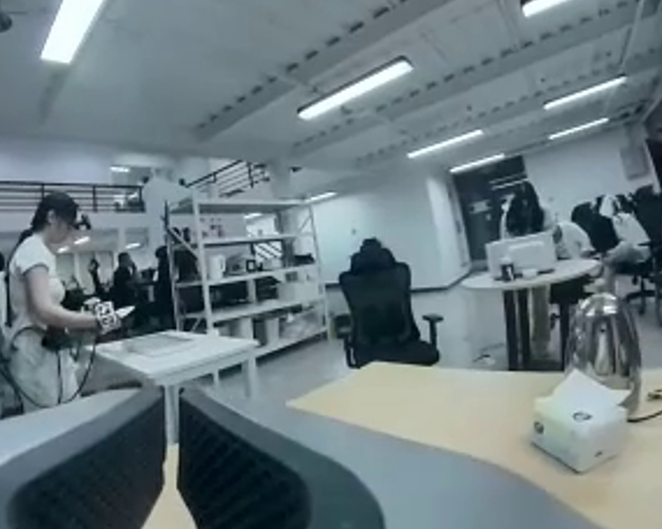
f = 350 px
Prompt: what is distance of the spot at x=103, y=61 to the camera
(in meters) Number only.
Response: 2.01

Prompt: what is distance of the spot at x=451, y=70 to the camera
(in meters) Number only.
Response: 3.93

Prompt: what is distance of the spot at x=391, y=360 to the camera
(in meters) Number only.
Response: 2.37

